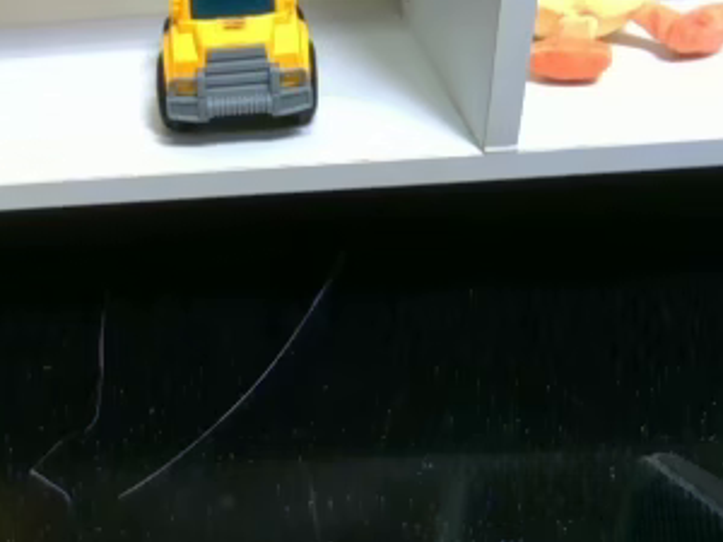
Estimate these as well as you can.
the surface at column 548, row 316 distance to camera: 38.5 centimeters.
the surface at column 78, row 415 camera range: 31.3 centimeters.
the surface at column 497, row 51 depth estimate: 28.4 centimeters.
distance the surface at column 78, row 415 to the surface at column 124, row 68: 17.5 centimeters.
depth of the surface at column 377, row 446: 31.1 centimeters.
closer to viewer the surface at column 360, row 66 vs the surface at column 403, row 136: The surface at column 403, row 136.
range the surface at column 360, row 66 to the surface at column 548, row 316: 14.5 centimeters.
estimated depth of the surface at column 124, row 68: 37.7 centimeters.
